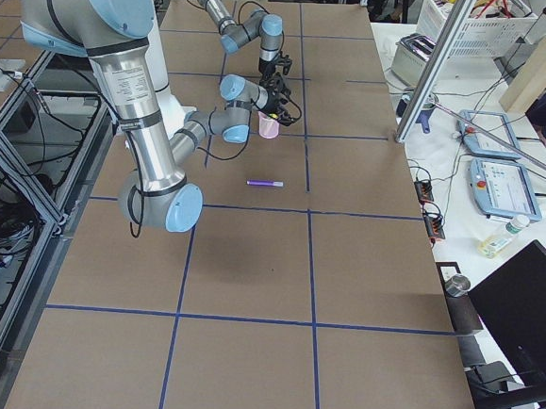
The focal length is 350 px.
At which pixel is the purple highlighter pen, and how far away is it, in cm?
(260, 183), 130.8 cm
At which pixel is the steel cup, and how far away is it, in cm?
(458, 286), 109.3 cm
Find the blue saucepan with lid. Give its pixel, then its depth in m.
(428, 108), 1.640 m
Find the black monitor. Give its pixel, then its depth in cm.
(510, 299), 85.2 cm
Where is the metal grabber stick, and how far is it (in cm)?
(530, 157), 151.2 cm
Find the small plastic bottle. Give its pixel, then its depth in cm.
(494, 243), 119.2 cm
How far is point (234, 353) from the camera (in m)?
0.964
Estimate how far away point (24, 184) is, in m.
1.809
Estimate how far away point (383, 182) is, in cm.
132.3
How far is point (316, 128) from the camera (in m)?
1.502
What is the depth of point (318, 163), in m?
1.382
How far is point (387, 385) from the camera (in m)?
0.916
